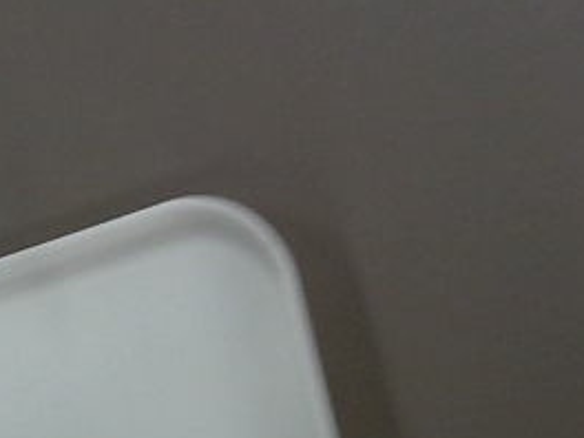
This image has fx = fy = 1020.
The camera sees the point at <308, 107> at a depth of 322 mm.
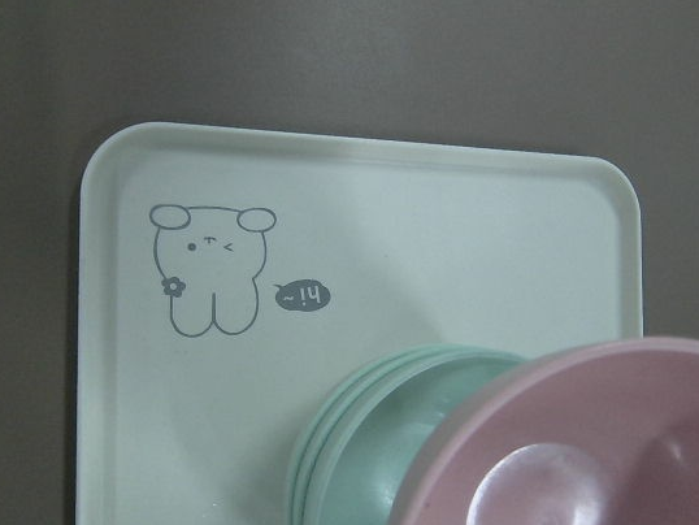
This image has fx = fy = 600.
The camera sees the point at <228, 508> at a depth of 284 mm.
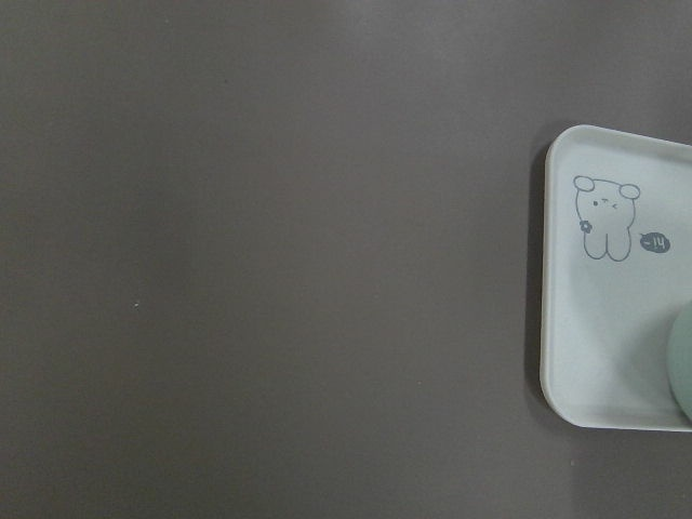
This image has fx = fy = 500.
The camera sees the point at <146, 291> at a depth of 302 mm.
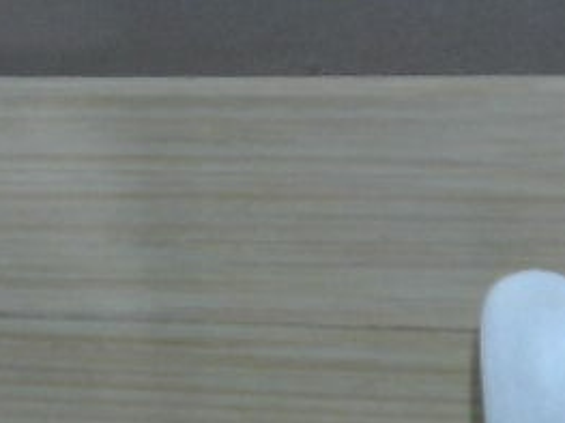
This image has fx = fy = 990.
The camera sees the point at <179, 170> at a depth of 169 mm.
